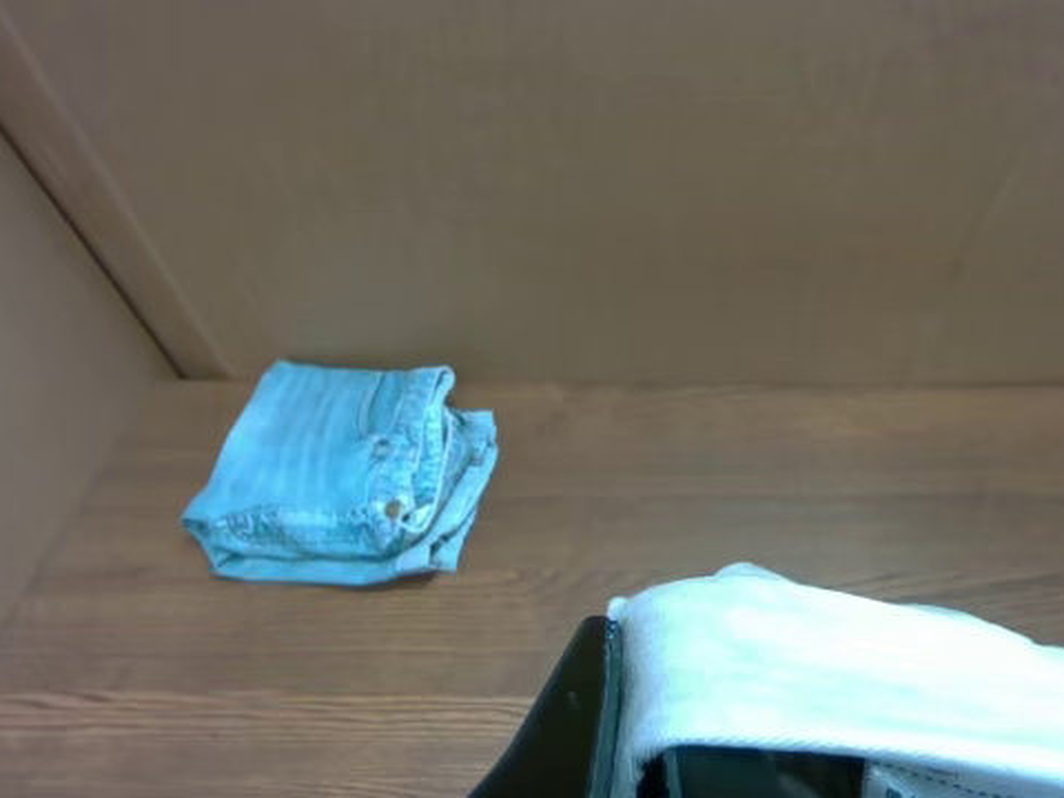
**Question:** Work out how far the cloth at (335, 502) is from the camera's viewpoint.
A. 1414 millimetres
B. 348 millimetres
C. 702 millimetres
D. 2849 millimetres
**Answer:** C.

**Question:** Tell me the width of the cloth at (335, 502) in the real world.
A. 151 millimetres
B. 267 millimetres
C. 470 millimetres
D. 86 millimetres
**Answer:** B.

